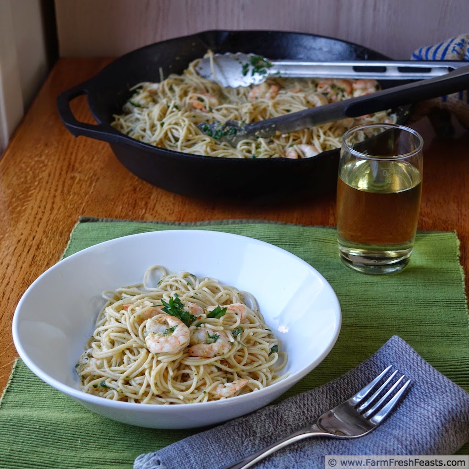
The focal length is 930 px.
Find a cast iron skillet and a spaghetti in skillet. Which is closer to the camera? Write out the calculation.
Cast iron skillet: at (195, 165), depth ≈ 83.8 cm
Spaghetti in skillet: at (246, 105), depth ≈ 101.5 cm
Compare the depths: 83.8 < 101.5
Closer: cast iron skillet
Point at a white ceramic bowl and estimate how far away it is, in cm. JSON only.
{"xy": [177, 251], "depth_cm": 76.8}
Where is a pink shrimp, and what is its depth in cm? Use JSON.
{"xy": [166, 334], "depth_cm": 65.6}
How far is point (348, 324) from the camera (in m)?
0.75
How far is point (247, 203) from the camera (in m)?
0.90
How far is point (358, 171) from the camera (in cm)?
78.0
